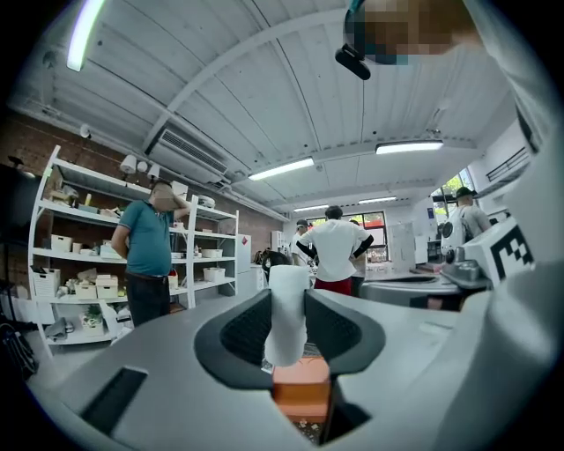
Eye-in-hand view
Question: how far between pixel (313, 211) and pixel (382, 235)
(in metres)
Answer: around 3.10 m

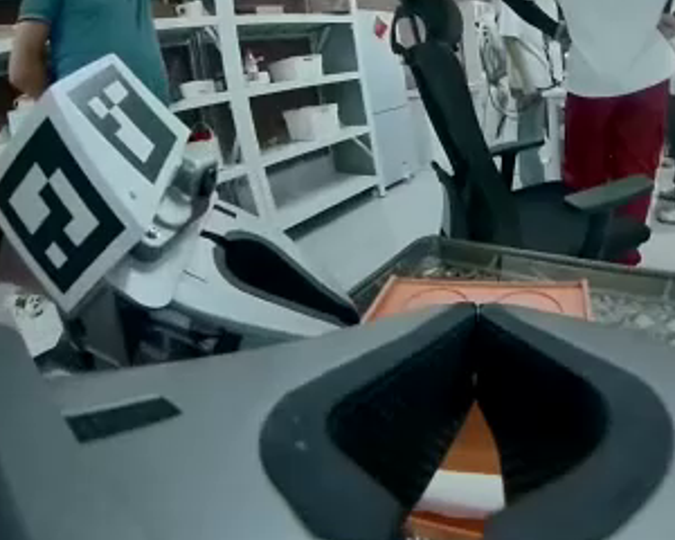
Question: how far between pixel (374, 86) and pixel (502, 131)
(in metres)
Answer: around 1.18 m

